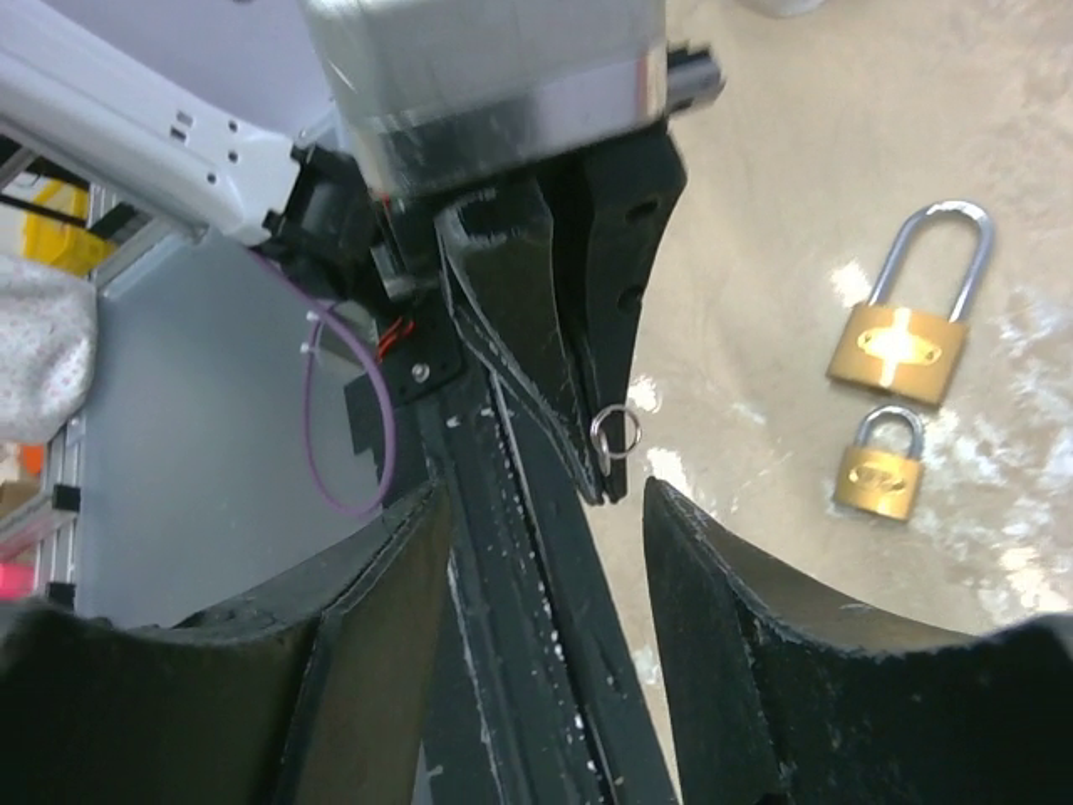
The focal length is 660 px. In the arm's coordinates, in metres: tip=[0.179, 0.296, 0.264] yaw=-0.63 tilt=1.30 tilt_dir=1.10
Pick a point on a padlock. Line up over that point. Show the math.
Padlock: pixel (899, 351)
Where the gripper would land: (766, 599)
Offset right in the picture ≈ 0.086 m
Offset up in the picture ≈ 0.120 m
Picture right, in the arm's axes = (cos(yaw), sin(yaw)) = (cos(-0.63), sin(-0.63)) = (0.808, -0.589)
Picture up, in the arm's axes = (-sin(yaw), cos(yaw)) = (0.589, 0.808)
Move = offset right × picture right + offset up × picture up = 0.086 × (0.808, -0.589) + 0.120 × (0.589, 0.808) = (0.140, 0.046) m
New position = tip + move = (0.179, 0.296) + (0.140, 0.046) = (0.319, 0.342) m
Distance to move = √(0.140² + 0.046²) = 0.147 m
Lined up already (within 0.02 m)? 0.147 ≥ 0.02, so no
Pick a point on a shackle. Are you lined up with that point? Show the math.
Shackle: pixel (944, 208)
Where the gripper would land: (766, 599)
Offset right in the picture ≈ 0.124 m
Offset up in the picture ≈ 0.204 m
Picture right, in the arm's axes = (cos(yaw), sin(yaw)) = (cos(-0.63), sin(-0.63)) = (0.808, -0.589)
Picture up, in the arm's axes = (-sin(yaw), cos(yaw)) = (0.589, 0.808)
Move = offset right × picture right + offset up × picture up = 0.124 × (0.808, -0.589) + 0.204 × (0.589, 0.808) = (0.220, 0.092) m
New position = tip + move = (0.179, 0.296) + (0.220, 0.092) = (0.399, 0.388) m
Distance to move = √(0.220² + 0.092²) = 0.238 m
Lined up (within 0.02 m)? 0.238 ≥ 0.02, so no
